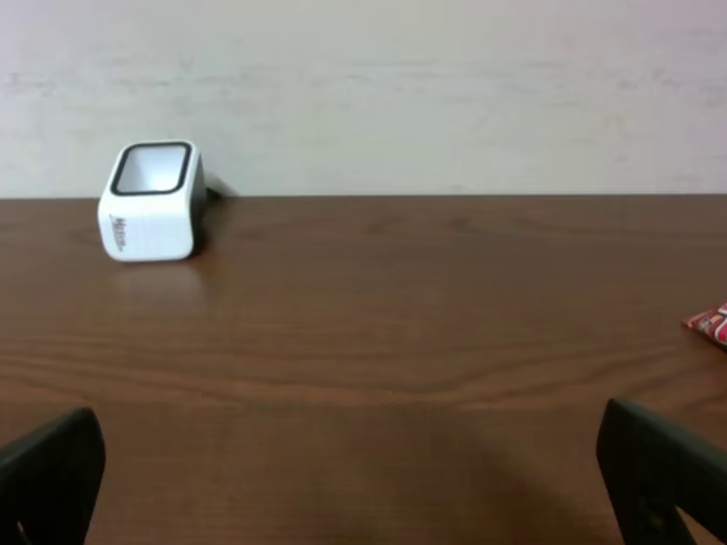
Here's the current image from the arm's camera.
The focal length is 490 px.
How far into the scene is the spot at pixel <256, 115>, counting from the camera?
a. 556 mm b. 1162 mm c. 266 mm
a.
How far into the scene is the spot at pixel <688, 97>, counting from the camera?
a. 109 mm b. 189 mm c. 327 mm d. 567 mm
d.
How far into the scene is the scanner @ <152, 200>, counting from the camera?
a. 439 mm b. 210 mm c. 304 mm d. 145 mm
a.
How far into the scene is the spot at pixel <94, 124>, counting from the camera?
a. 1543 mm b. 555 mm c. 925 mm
b.
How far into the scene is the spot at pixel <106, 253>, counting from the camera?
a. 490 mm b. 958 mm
a.
